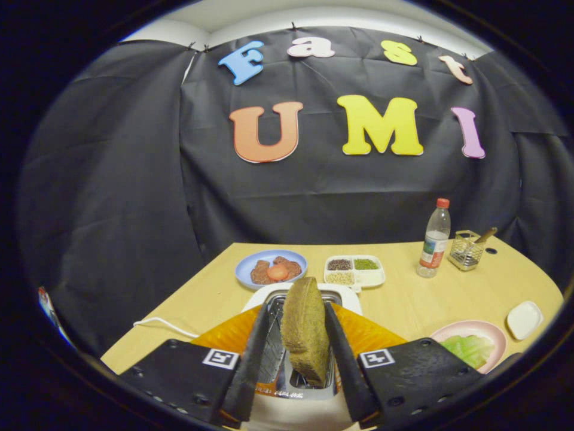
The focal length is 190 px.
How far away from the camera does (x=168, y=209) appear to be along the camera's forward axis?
2.381 feet

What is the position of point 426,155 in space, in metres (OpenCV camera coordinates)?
(0.597, -0.308, 0.637)

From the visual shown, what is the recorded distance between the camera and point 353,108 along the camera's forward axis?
658mm

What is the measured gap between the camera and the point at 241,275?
0.503 m

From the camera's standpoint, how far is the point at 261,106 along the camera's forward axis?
72.6 cm

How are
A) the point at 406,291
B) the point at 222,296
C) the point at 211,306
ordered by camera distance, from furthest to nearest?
the point at 222,296
the point at 211,306
the point at 406,291

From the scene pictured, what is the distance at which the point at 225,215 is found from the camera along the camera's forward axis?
2.840 feet

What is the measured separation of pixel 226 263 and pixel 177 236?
32.9cm

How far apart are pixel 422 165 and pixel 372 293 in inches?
25.85

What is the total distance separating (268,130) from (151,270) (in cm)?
84.7

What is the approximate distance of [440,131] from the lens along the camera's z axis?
58.3 cm

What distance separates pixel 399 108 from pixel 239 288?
99.0 cm

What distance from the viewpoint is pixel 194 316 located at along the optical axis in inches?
13.87

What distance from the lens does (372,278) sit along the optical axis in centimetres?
42.5

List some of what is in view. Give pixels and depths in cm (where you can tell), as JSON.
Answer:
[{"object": "toaster", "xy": [298, 382]}, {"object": "bench", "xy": [412, 299], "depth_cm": 32.3}]

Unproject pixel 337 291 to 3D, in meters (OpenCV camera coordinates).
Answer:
(0.054, 0.095, 0.191)

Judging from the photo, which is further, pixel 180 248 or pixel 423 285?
pixel 180 248

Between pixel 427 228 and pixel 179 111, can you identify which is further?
pixel 179 111
